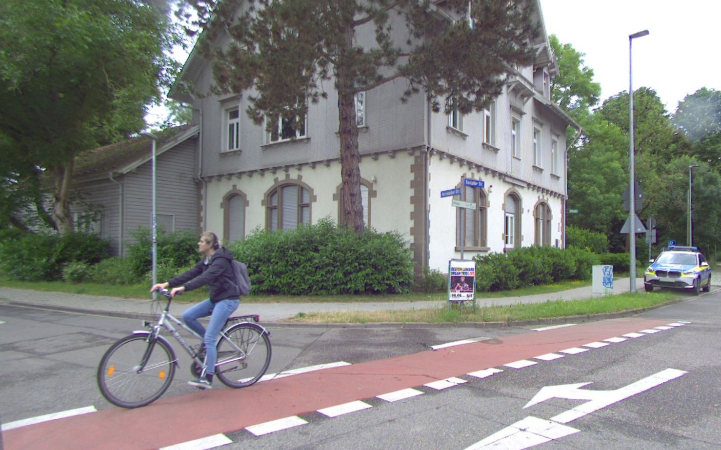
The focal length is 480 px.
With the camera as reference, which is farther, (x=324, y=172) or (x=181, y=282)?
(x=324, y=172)

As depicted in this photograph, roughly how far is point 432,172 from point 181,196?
43.3ft

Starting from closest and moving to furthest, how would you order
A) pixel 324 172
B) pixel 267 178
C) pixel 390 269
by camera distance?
1. pixel 390 269
2. pixel 324 172
3. pixel 267 178

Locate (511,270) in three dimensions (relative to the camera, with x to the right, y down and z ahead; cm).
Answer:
(518, 149, 1621)

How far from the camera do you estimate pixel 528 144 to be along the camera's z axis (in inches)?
936

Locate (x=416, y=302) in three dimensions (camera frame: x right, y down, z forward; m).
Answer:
(1.55, 2.02, 13.09)

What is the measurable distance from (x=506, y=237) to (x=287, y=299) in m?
12.4

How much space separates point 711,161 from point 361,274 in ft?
160

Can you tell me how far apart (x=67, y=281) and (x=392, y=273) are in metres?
13.1

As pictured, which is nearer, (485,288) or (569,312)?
(569,312)

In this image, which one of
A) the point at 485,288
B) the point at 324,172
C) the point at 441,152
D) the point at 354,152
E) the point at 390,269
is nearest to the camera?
the point at 390,269

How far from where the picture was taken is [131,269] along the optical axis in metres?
17.3

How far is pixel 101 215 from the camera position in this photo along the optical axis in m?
23.0

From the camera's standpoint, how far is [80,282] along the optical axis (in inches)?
731

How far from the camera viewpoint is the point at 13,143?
21978mm

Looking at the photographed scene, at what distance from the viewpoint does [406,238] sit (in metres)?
16.6

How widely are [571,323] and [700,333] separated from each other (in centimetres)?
231

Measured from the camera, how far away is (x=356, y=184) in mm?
14803

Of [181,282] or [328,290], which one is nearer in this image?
[181,282]

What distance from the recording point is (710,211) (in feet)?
151

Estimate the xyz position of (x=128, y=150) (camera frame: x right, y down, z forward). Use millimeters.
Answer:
(-11783, -3645, 25587)

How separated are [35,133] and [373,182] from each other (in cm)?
1373

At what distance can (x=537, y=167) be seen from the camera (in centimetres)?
2473
